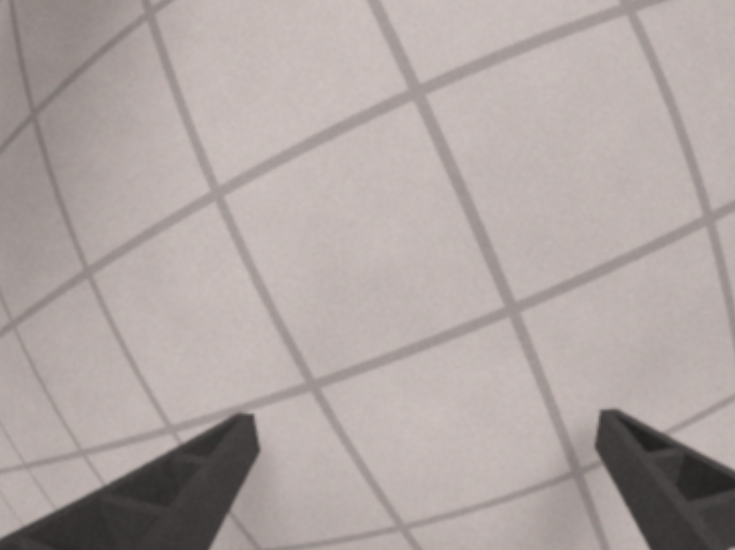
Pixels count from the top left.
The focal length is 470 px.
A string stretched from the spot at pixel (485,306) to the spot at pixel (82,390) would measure 12.2 cm.
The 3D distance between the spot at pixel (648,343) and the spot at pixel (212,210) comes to 10.3 cm.
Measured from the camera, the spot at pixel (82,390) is 12.5 cm away.
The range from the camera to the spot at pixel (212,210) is 10.1 cm.
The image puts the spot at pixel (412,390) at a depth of 10.3 cm.
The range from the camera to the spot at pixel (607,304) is 9.0 cm.
